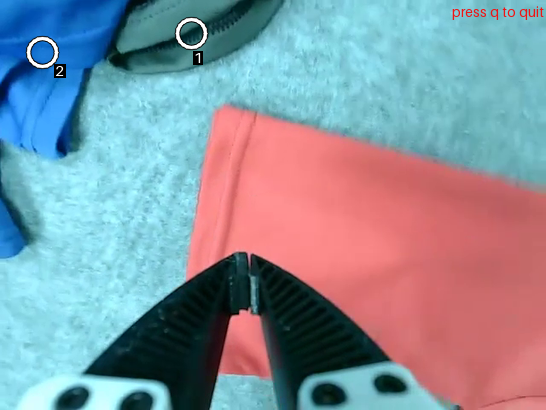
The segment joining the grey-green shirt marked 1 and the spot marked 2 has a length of 65 millimetres.
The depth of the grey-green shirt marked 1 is 183 millimetres.
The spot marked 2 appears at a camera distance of 168 millimetres.
